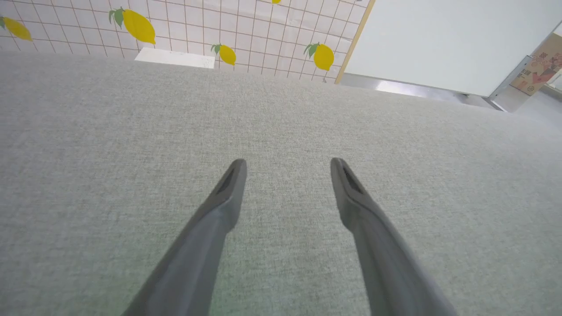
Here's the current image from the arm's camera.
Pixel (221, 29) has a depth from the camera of 652mm.
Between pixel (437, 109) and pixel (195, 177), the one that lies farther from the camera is pixel (437, 109).
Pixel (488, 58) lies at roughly 1090mm from the camera.
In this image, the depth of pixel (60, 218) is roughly 103mm.
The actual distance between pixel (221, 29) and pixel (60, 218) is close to 687mm.
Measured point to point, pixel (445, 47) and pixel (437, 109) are 991mm apart.
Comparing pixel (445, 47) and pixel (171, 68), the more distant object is pixel (445, 47).
